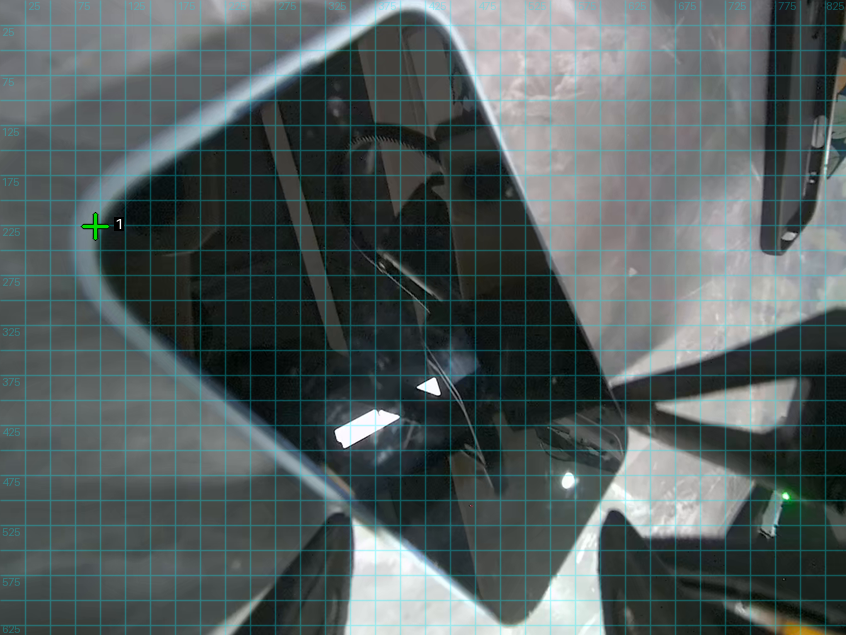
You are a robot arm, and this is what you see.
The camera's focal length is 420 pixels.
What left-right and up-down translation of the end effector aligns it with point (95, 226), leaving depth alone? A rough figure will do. Move 2 inches left and 3 inches up to align with point (95, 226).
